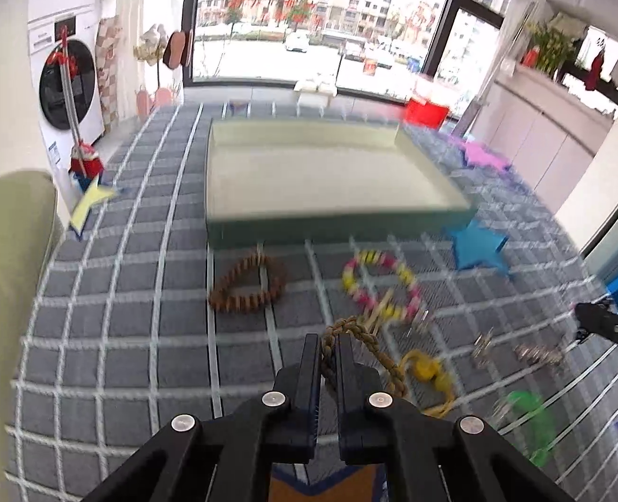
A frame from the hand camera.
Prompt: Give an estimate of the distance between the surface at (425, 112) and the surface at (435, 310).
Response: 1921 millimetres.

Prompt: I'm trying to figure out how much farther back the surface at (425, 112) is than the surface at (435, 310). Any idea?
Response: 1493 millimetres.

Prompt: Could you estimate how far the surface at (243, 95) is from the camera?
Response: 1827 millimetres.

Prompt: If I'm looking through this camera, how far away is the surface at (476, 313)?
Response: 236 millimetres.

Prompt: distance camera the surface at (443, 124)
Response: 1953 millimetres.

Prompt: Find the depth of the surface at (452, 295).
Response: 247 millimetres.

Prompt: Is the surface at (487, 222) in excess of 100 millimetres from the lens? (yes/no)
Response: Yes.

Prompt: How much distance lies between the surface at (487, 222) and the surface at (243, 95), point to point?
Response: 1955 millimetres.

